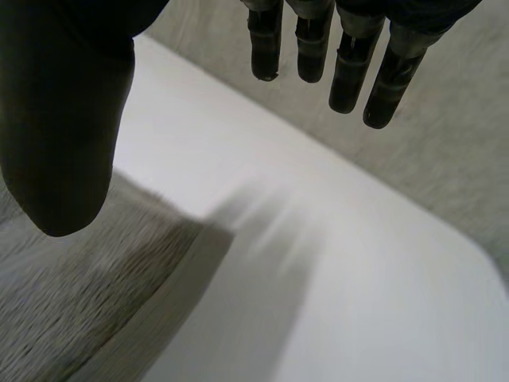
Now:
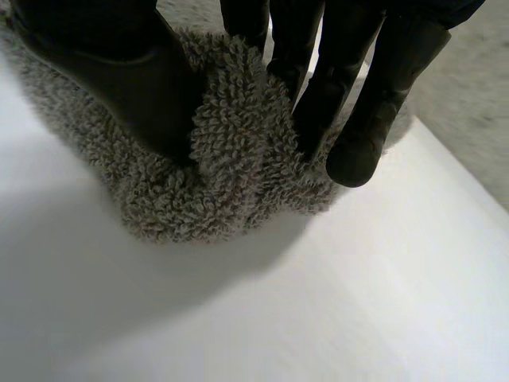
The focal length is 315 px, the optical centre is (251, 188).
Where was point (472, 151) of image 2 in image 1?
[285, 103]
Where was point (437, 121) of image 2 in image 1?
[245, 84]
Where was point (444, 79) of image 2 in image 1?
[235, 41]
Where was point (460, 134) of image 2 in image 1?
[269, 90]
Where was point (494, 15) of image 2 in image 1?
out of view
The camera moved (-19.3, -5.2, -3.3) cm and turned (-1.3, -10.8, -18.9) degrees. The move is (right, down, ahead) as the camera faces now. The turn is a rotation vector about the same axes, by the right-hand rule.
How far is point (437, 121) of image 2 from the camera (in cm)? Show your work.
Match in image 1: (245, 84)
Lens distortion: small
With the camera's turn undone = (245, 84) rotated by (1.3, 10.8, 18.9) degrees = (341, 87)
Disparity in x = 341 - 437 = -96 px
Pixels from centre = 341 - 251 = 90 px
Depth = (focal length * move right - pixels from centre * move ahead) / disparity = (315 * (-19.3) - 90 * (-3.3)) / (-96) = (-6079.5 - (-297)) / (-96) = -5782.5 / (-96) = 60.2 cm
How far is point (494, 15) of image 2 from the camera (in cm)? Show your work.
Match in image 1: out of view, so can't triangulate
Depth by eye ~ 51.2 cm
